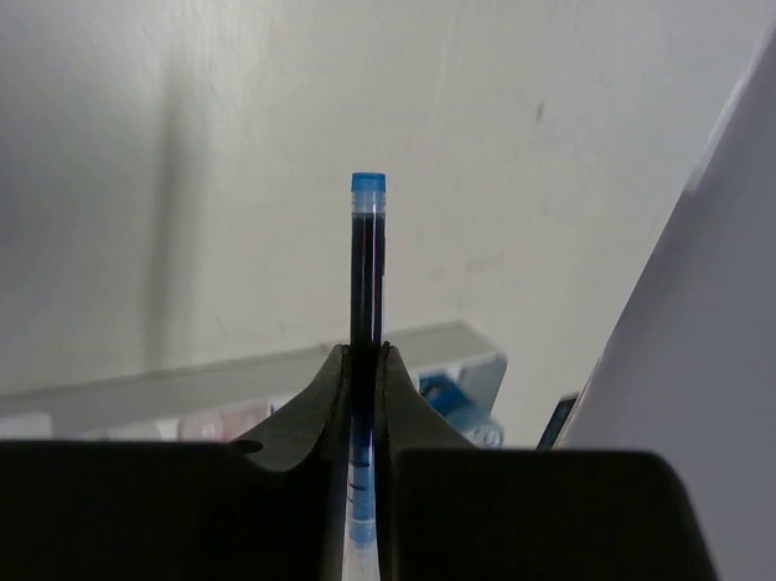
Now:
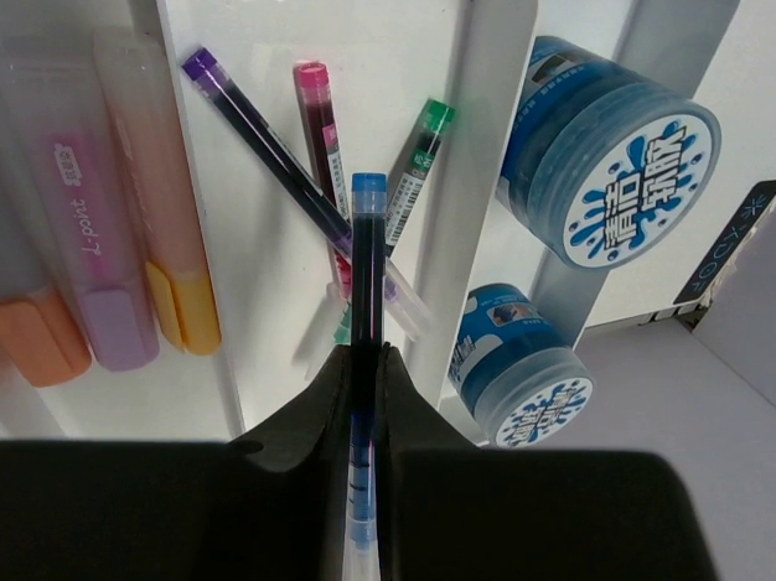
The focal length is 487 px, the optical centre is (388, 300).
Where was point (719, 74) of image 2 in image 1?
[518, 364]
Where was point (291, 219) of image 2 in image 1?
hidden
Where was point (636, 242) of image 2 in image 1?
hidden
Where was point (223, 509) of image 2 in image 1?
on the gripper
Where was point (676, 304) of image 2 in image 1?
hidden
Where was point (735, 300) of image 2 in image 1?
hidden
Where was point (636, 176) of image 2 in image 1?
hidden
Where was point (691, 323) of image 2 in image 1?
hidden
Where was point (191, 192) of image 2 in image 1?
hidden
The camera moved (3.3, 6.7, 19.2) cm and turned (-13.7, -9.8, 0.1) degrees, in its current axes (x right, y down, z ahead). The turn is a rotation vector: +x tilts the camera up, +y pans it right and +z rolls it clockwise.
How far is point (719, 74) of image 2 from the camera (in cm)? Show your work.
In image 1: (518, 364)
Lens distortion: small
Without the rotation = (518, 364) rotated by (13.7, 9.8, -0.1) degrees = (612, 247)
Disparity in y = 247 - 74 = 173 px
Pixels from centre = 247 - 300 = -53 px
Depth = (focal length * move down - pixels from centre * move ahead) / disparity = (487 * 6.7 - (-53) * 19.2) / 173 = (3262.9 - (-1017.6)) / 173 = 4280.5 / 173 = 24.7 cm
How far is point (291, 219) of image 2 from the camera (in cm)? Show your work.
In image 1: hidden, so can't triangulate
Depth by eye ≈ 19.6 cm
